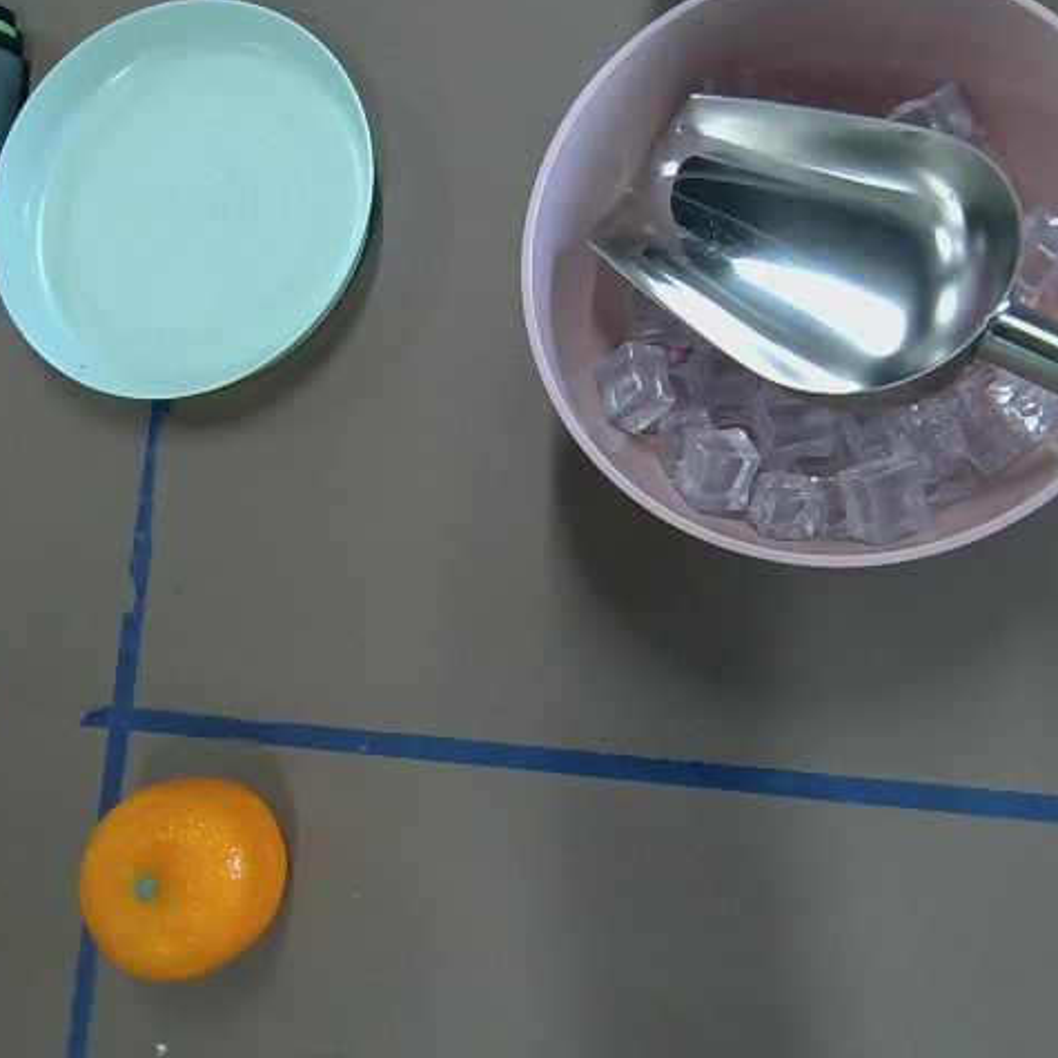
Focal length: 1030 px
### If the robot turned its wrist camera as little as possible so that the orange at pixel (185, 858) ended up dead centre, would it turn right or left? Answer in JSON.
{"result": "left"}

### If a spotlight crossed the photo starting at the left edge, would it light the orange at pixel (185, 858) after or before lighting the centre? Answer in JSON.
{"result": "before"}

